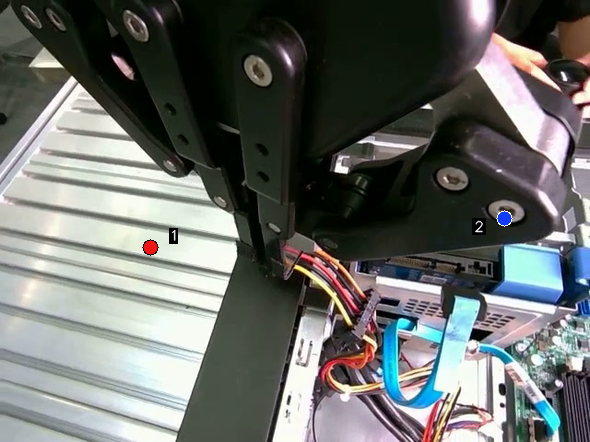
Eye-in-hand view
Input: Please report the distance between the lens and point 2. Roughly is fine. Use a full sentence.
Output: The estimated depth of point 2 from the camera is 7 centimetres.
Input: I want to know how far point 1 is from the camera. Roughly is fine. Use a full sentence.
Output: The distance between the camera and point 1 comes out to 39 centimetres.
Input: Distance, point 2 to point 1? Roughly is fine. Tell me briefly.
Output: distance from point 2 to point 1 is roughly 38 centimetres
